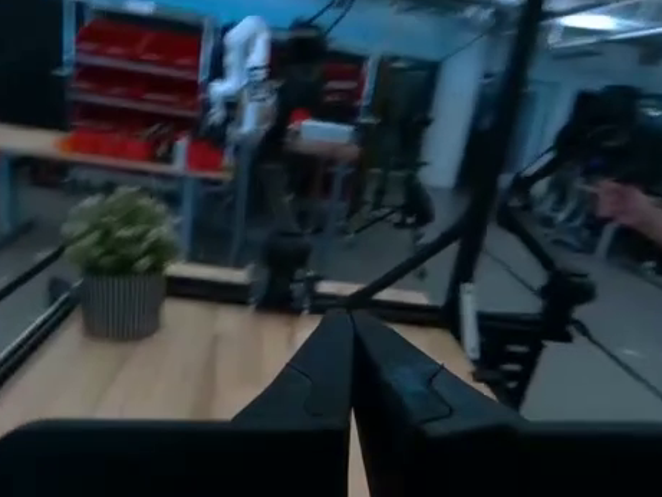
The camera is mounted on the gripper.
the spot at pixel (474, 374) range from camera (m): 0.82
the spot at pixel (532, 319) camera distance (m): 1.03
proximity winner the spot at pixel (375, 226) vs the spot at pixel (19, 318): spot at pixel (19, 318)
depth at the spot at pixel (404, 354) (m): 0.08
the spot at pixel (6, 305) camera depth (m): 2.27
